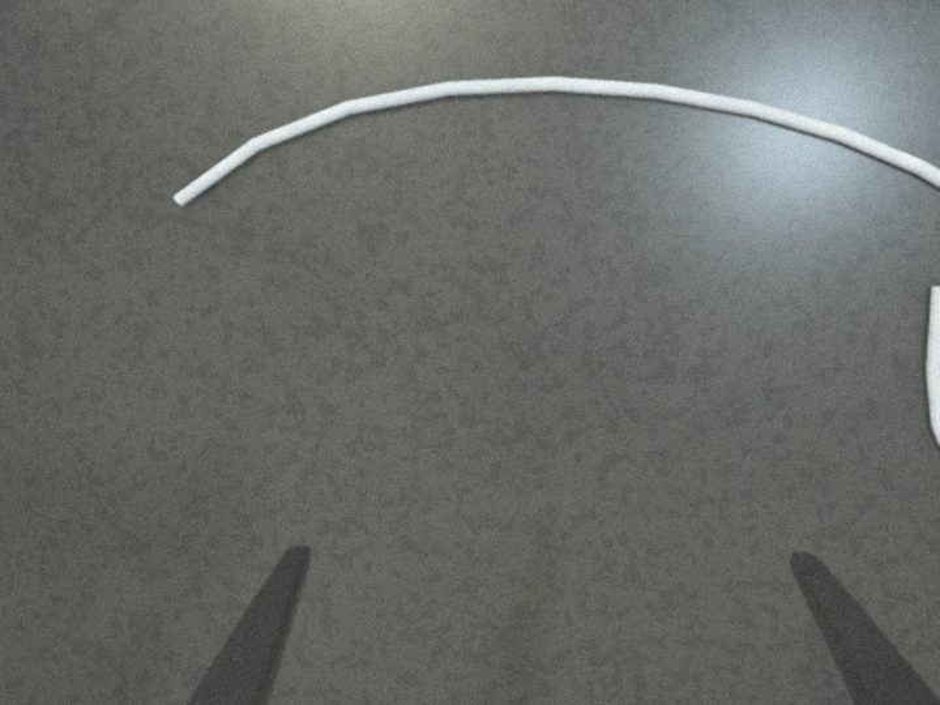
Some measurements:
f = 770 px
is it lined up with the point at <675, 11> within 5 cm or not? nope
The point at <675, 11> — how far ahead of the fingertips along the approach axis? Close to 14.6 cm.
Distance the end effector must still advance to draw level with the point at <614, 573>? Roughly 8.6 cm.
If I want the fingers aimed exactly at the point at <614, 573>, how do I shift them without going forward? Shift it 3.0 cm to the right and 8.4 cm down.
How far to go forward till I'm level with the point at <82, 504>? About 10.6 cm, forward only.
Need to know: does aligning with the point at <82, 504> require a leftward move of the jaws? yep
